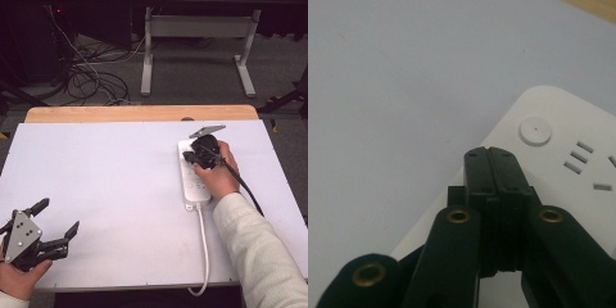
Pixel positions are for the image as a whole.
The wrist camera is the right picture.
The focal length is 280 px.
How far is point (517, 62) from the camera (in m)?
0.191
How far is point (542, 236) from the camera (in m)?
0.061
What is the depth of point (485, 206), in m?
0.073
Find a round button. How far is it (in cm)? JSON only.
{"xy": [535, 131], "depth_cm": 12.6}
